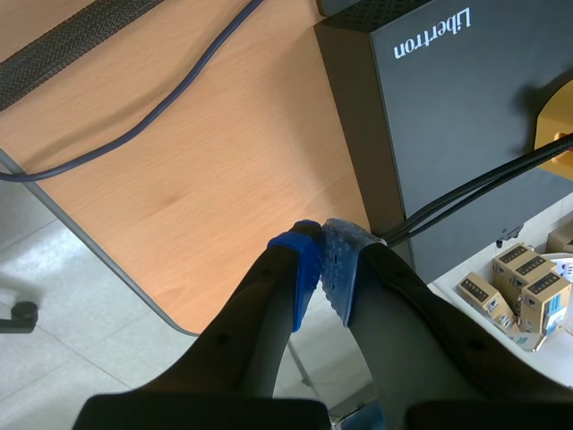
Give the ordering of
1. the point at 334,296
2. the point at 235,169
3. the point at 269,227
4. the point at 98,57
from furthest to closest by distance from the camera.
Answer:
the point at 269,227
the point at 235,169
the point at 98,57
the point at 334,296

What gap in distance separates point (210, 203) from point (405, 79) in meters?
0.179

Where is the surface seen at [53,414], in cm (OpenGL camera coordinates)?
(-87.7, -71.6, -129.4)

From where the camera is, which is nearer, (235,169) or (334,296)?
(334,296)

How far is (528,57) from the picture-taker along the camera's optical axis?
259 mm

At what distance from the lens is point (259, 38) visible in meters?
0.253

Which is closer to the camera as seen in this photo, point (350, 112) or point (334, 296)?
point (334, 296)

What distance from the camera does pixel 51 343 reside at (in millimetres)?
1129

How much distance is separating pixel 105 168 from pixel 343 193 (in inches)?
8.41

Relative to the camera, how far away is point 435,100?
0.245 metres

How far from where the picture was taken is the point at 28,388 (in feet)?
3.880

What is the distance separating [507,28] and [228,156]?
220 millimetres

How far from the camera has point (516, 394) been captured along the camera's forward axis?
0.055 metres

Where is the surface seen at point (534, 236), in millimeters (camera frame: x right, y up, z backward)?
(1380, -85, -1958)

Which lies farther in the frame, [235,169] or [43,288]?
[43,288]

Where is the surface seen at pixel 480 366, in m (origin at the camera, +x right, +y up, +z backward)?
(0.033, -0.025, -0.061)

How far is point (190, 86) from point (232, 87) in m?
0.031

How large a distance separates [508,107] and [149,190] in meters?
0.293

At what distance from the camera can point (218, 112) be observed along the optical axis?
26.8 cm

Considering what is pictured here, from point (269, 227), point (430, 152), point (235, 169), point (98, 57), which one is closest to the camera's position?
point (98, 57)

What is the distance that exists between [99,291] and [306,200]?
1013mm

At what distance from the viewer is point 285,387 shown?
1.835m

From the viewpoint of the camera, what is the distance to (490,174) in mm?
202
